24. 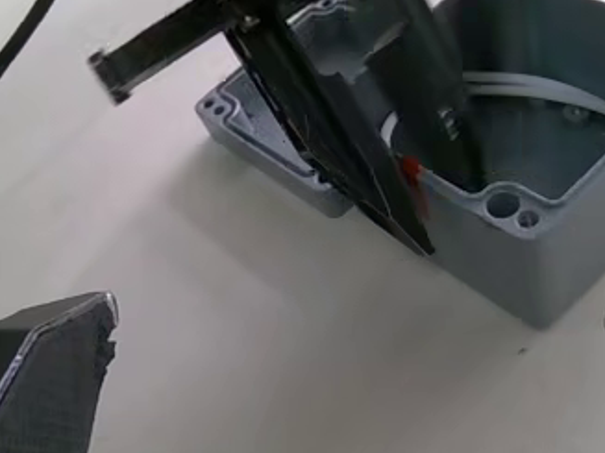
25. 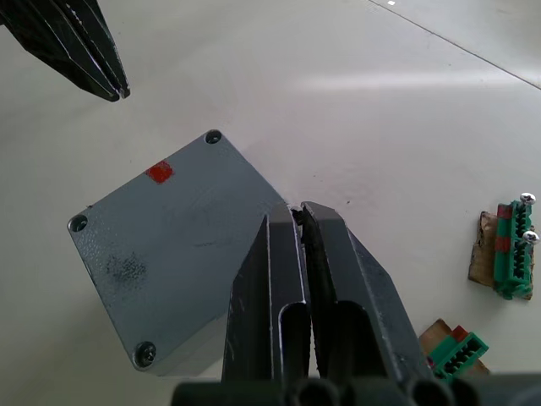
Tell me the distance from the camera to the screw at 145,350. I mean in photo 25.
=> About 0.105 m.
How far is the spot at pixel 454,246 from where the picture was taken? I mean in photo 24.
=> The camera is 0.188 m from the spot at pixel 454,246.
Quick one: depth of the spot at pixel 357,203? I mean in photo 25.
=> That's 0.183 m.
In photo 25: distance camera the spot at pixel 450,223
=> It's roughly 0.170 m from the lens.
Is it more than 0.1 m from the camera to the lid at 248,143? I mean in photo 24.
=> yes
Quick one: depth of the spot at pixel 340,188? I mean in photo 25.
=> 0.190 m.
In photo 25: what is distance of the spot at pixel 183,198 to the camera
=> Roughly 0.134 m.
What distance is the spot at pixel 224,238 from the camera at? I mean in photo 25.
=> 0.123 m or so.
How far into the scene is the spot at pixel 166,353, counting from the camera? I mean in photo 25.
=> Roughly 0.104 m from the viewpoint.
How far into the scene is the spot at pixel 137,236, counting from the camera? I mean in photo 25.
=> Maybe 0.127 m.
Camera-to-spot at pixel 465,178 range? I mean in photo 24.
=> Roughly 0.184 m.
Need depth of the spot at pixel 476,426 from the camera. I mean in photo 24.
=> Around 0.177 m.
